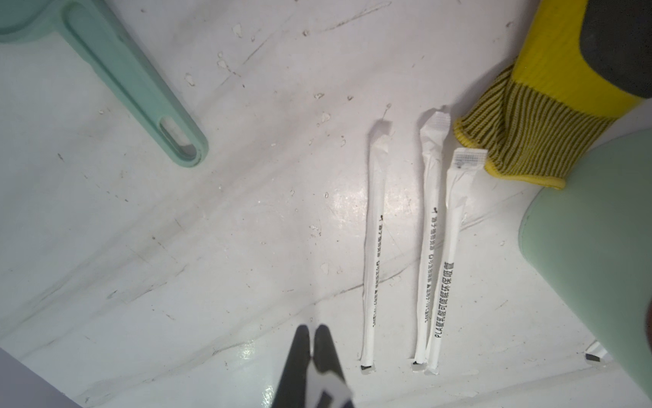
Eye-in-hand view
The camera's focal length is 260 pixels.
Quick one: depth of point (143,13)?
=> 10.7 centimeters
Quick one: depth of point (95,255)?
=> 18.4 centimeters
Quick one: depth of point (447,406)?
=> 32.2 centimeters
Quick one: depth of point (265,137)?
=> 13.9 centimeters
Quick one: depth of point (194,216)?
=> 16.7 centimeters
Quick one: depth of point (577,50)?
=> 10.6 centimeters
